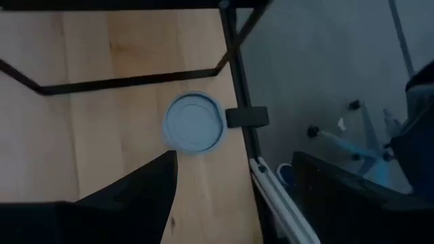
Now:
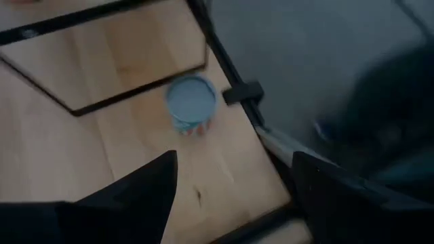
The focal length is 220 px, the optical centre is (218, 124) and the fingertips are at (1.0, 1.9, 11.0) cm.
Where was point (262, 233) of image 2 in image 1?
out of view
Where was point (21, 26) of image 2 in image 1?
out of view
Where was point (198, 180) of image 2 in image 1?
[178, 206]
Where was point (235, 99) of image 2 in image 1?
[238, 124]
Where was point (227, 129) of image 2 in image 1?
[220, 155]
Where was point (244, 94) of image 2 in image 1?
[248, 121]
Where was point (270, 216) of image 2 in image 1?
out of view
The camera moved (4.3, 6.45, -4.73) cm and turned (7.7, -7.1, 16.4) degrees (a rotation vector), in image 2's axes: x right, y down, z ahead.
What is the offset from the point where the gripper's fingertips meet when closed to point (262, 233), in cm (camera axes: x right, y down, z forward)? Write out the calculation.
Match in image 1: out of view, so can't triangulate
Depth by eye: about 27.4 cm
Right of the camera = (x - centre x) * depth / focal length = (262 - 218) * 27.4 / 220 = 5.5 cm
Down from the camera = (y - centre y) * depth / focal length = (233 - 124) * 27.4 / 220 = 13.6 cm
From the fingertips = (right, down, depth) - fingertips = (5.5, 13.6, 27.4) - (1.0, 1.9, 11.0) = (4.5, 11.7, 16.4) cm
Is that point where the fingertips would close? no
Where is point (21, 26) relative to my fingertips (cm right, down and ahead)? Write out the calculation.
Match in image 1: out of view, so can't triangulate
Depth by eye: about 18.0 cm
Right of the camera: about -16.3 cm
Down from the camera: about -8.1 cm
From the fingertips = (right, down, depth) - fingertips = (-16.3, -8.1, 18.0) - (1.0, 1.9, 11.0) = (-17.3, -10.0, 7.0) cm
Is that point where the fingertips would close? no
